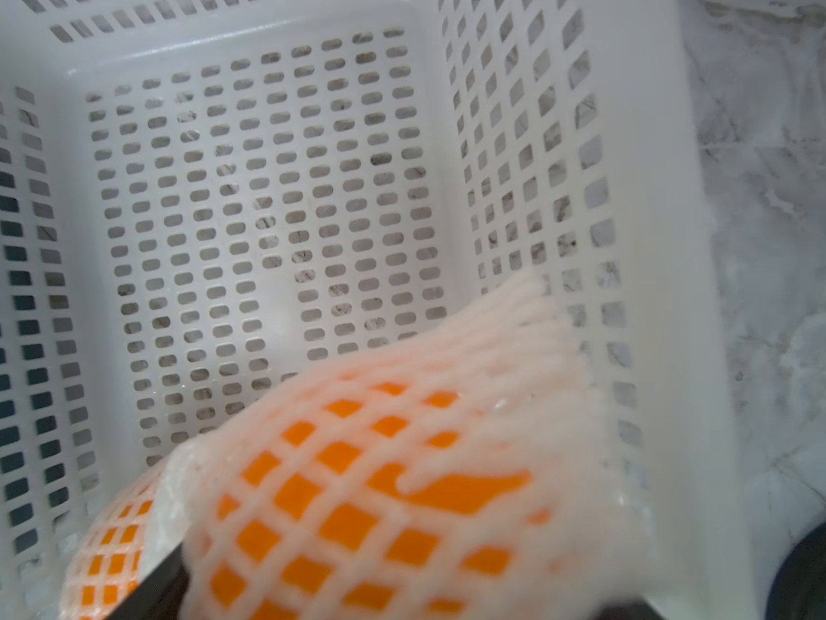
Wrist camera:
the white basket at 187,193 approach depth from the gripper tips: 14 cm.
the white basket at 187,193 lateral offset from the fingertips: Left by 10 cm.
